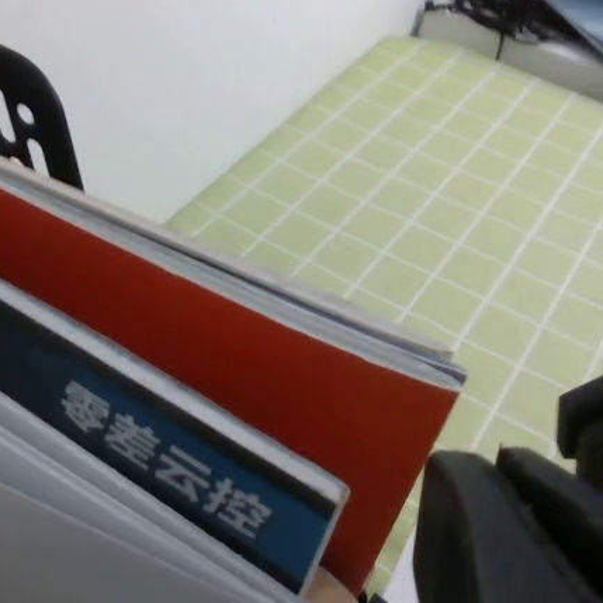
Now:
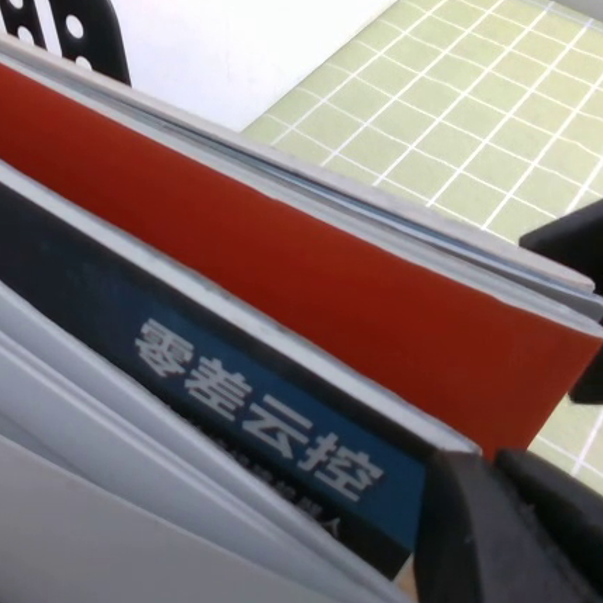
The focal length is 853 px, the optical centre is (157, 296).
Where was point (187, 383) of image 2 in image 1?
[107, 437]
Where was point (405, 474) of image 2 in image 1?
[291, 512]
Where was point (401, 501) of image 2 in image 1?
[285, 534]
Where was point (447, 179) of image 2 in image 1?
[400, 233]
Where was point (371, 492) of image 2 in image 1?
[264, 529]
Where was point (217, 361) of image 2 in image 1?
[129, 417]
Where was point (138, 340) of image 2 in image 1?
[63, 400]
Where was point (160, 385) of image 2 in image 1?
[84, 439]
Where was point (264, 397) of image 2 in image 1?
[171, 447]
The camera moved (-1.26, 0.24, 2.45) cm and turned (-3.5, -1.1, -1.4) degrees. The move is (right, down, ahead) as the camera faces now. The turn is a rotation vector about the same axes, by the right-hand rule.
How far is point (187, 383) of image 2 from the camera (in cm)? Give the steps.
In image 1: (107, 437)
Lens distortion: small
Corrected for the turn = (107, 437) rotated by (3.5, 1.1, 1.4) degrees = (121, 383)
Shift in x = 121 - 187 = -66 px
Pixels from centre = 121 - 157 = -36 px
Depth = (focal length * move right - pixels from centre * move ahead) / shift = (853 * (-1.26) - (-36) * 2.45) / (-66) = (-1074.78 - (-88.2)) / (-66) = -986.58 / (-66) = 14.9 cm
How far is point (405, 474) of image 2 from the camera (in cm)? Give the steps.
In image 1: (291, 512)
Lens distortion: small
Corrected for the turn = (291, 512) rotated by (3.5, 1.1, 1.4) degrees = (301, 461)
Shift in x = 301 - 405 = -104 px
Pixels from centre = 301 - 157 = 144 px
Depth = (focal length * move right - pixels from centre * move ahead) / shift = (853 * (-1.26) - 144 * 2.45) / (-104) = (-1074.78 - 352.8) / (-104) = -1427.58 / (-104) = 13.7 cm
